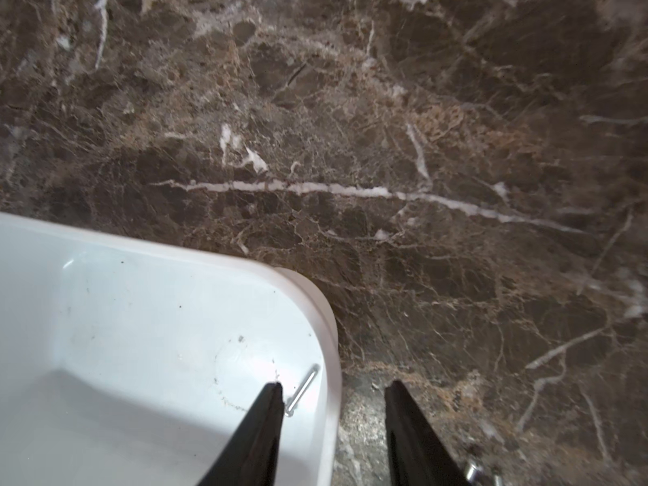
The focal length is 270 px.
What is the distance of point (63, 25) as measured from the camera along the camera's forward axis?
223mm

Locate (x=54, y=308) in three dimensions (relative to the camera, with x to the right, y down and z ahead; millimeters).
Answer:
(-206, 46, 211)

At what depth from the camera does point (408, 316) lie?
0.547 ft

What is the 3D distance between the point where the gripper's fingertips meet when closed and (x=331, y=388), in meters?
0.005

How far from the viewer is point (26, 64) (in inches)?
9.11

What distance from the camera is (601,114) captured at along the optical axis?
14.5 cm

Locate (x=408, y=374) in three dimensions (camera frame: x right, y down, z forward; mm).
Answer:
(52, 75, 167)

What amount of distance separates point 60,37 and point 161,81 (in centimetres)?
10.4

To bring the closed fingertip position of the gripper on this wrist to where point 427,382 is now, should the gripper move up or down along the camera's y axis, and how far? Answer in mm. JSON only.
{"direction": "down", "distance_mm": 28}

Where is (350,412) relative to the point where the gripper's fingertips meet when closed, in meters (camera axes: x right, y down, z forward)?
(0.015, 0.050, 0.079)

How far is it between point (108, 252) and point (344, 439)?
210 mm

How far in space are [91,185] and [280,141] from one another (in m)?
0.16

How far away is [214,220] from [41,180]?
16.2 cm

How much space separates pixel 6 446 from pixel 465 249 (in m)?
0.31

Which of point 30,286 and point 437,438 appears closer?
point 437,438

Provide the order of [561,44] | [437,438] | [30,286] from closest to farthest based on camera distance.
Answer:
[437,438] → [561,44] → [30,286]

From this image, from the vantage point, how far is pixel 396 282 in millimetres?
168

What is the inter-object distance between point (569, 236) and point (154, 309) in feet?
0.88

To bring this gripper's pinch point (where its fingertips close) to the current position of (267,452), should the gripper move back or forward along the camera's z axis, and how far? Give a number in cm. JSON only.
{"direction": "back", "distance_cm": 2.0}

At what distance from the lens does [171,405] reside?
7.85 inches

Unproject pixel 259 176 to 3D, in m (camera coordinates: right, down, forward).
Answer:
(-0.044, -0.042, 0.188)

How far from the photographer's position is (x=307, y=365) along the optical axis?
177 millimetres

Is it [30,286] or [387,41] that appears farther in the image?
[30,286]

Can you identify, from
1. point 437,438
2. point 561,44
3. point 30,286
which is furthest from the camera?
point 30,286

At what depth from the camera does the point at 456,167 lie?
16.1 centimetres

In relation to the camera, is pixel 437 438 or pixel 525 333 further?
pixel 525 333

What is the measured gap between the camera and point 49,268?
202 millimetres
